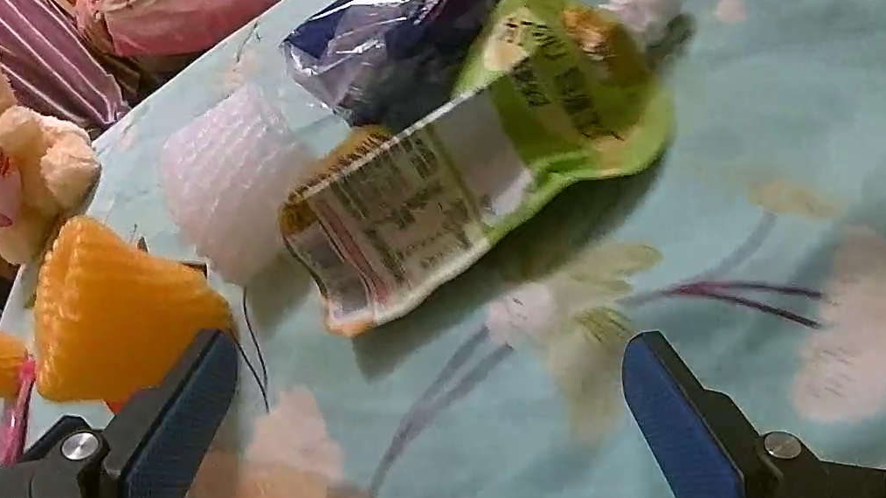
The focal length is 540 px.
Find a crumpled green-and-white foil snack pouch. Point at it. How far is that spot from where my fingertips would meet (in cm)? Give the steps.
Where the fingertips would meet: pixel (431, 342), depth ≈ 12.9 cm
Crumpled green-and-white foil snack pouch: pixel (485, 148), depth ≈ 13.5 cm
Ahead = object depth - fingertip depth = 13.5 - 12.9 = 0.6 cm
Right of the fingertips ≈ 1.4 cm
Down from the fingertips ≈ -4.8 cm
Distance = √(ahead² + right² + down²) = √(0.6² + 1.4² + (-4.8)²) = 5.0 cm
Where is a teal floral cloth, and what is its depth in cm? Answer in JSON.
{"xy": [852, 78], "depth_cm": 10.2}
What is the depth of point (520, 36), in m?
0.136
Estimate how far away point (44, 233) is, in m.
0.437
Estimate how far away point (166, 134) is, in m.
0.349
